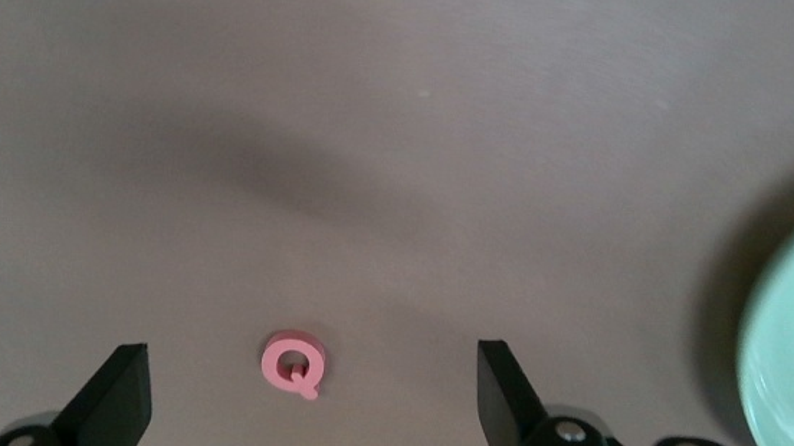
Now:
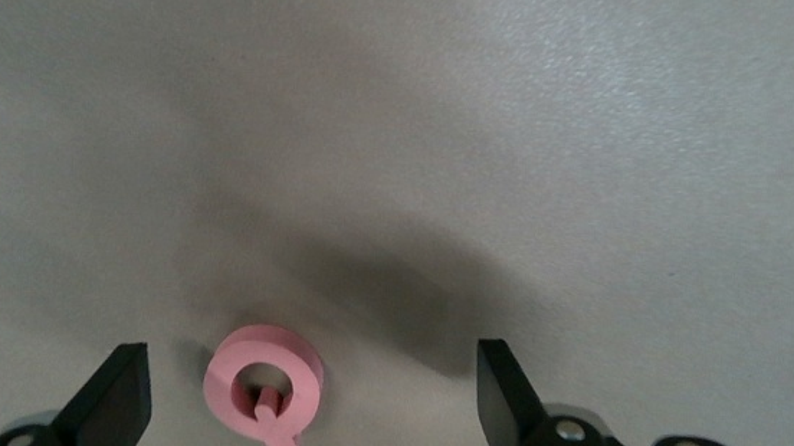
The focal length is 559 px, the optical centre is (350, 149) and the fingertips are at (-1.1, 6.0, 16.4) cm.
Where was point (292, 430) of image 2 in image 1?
[313, 384]
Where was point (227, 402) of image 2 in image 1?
[274, 372]
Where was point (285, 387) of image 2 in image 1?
[306, 361]
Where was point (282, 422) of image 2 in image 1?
[307, 380]
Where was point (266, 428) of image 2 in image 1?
[299, 384]
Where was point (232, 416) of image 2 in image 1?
[278, 380]
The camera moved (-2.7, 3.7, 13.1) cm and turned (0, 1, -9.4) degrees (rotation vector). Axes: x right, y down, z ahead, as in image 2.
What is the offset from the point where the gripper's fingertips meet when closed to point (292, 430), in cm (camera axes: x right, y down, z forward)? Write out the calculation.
In image 1: (313, 384)
Lens distortion: small
Corrected for the turn = (313, 384) rotated by (0, -1, 9.4) degrees = (265, 374)
Disparity in y = 374 - 430 = -56 px
Pixels from centre = 374 - 149 = 225 px
Depth = (focal length · move down - pixels from centre · move ahead) / disparity = (559 · 3.7 - 225 · 13.1) / (-56) = (2068.3 - 2947.5) / (-56) = -879.2 / (-56) = 15.7 cm
Right of the camera = (x - centre x) · depth / focal length = (292 - 350) · 15.7 / 559 = -1.6 cm
Down from the camera = (y - centre y) · depth / focal length = (430 - 149) · 15.7 / 559 = 7.9 cm
Offset = (right, down, depth) - fingertips = (-1.6, 7.9, 15.7) - (-1.1, 6.0, 16.4) = (-0.5, 1.9, -0.7) cm
Between the fingers? no
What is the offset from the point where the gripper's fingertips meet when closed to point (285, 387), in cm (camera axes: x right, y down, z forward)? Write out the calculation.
In image 1: (306, 361)
Lens distortion: small
Corrected for the turn = (306, 361) rotated by (0, -1, 9.4) degrees = (262, 351)
Disparity in y = 351 - 387 = -36 px
Pixels from centre = 351 - 149 = 202 px
Depth = (focal length · move down - pixels from centre · move ahead) / disparity = (559 · 3.7 - 202 · 13.1) / (-36) = (2068.3 - 2646.2) / (-36) = -577.9 / (-36) = 16.1 cm
Right of the camera = (x - centre x) · depth / focal length = (285 - 350) · 16.1 / 559 = -1.9 cm
Down from the camera = (y - centre y) · depth / focal length = (387 - 149) · 16.1 / 559 = 6.9 cm
Offset = (right, down, depth) - fingertips = (-1.9, 6.9, 16.1) - (-1.1, 6.0, 16.4) = (-0.8, 0.9, -0.3) cm
Between the fingers? yes
